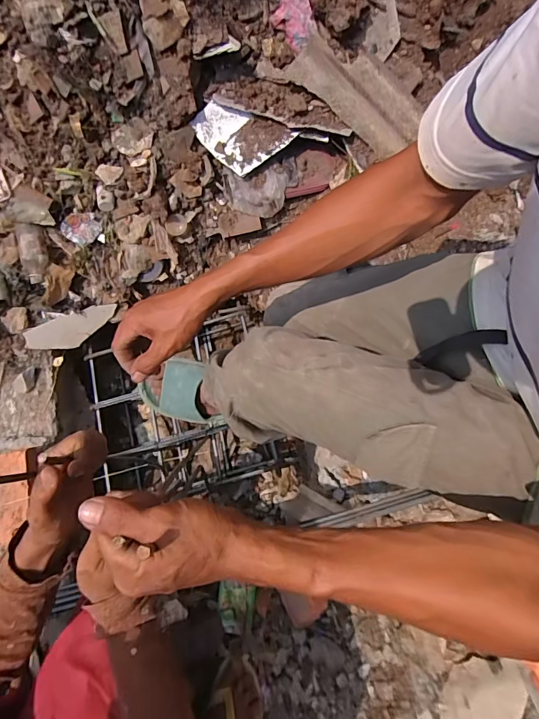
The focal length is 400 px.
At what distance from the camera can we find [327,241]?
0.403m

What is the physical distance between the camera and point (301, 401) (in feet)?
1.314

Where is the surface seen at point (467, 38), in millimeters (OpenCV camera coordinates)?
(407, -664, 744)

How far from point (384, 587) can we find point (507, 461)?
17.4cm

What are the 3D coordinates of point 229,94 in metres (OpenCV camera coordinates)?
(-0.076, -0.506, 0.683)

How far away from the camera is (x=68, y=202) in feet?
2.586

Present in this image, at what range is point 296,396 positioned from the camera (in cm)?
40.0

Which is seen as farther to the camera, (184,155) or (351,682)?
(351,682)

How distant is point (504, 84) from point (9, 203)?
861 millimetres

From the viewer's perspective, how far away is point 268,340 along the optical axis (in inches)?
16.58

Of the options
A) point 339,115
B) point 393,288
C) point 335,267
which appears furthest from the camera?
point 339,115

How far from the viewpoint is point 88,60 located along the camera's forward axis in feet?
1.959

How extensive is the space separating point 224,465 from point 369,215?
83.8 centimetres

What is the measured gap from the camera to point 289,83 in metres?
0.658

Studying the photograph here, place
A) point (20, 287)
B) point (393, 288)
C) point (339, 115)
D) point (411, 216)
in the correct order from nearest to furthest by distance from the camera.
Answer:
point (411, 216), point (393, 288), point (339, 115), point (20, 287)

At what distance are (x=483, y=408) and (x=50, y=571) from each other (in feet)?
1.562

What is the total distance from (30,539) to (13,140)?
738 millimetres

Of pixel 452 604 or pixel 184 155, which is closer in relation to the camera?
pixel 452 604

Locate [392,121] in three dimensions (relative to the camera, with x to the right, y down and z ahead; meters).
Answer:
(0.236, -0.461, 0.715)

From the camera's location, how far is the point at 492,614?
0.308 meters

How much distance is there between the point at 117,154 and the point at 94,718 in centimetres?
84.0

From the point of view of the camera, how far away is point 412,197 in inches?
14.67

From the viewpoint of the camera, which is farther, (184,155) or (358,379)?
(184,155)
